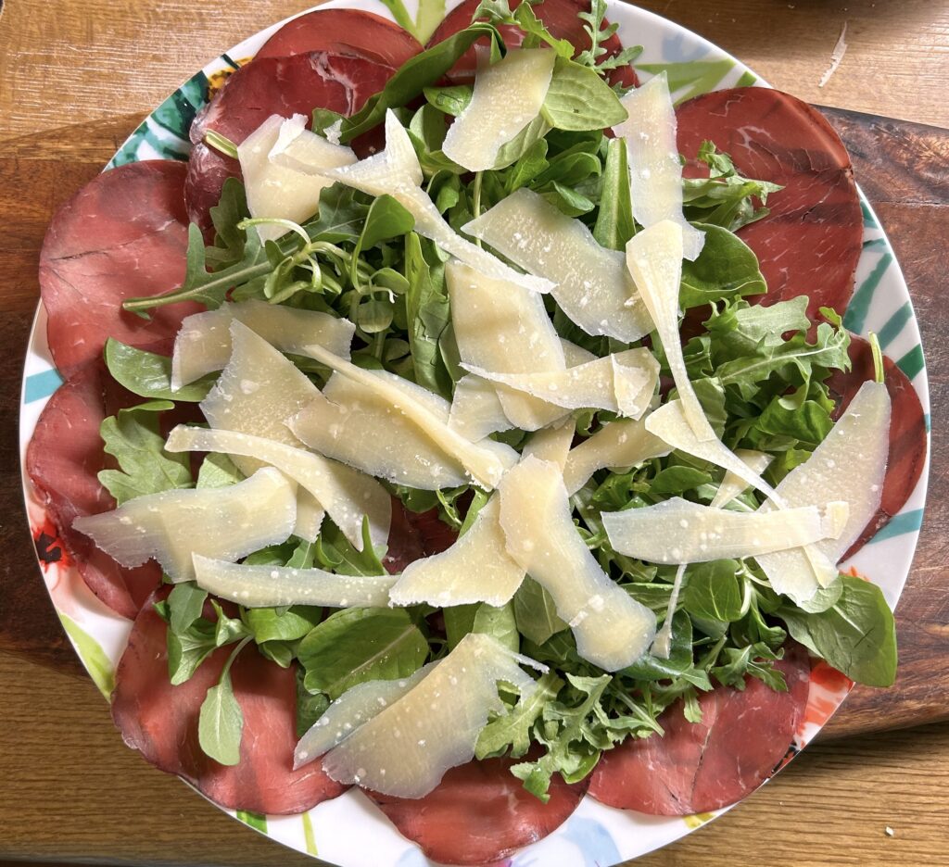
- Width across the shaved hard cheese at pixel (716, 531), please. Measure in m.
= 0.014
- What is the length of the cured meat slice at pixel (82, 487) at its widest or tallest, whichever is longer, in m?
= 0.073
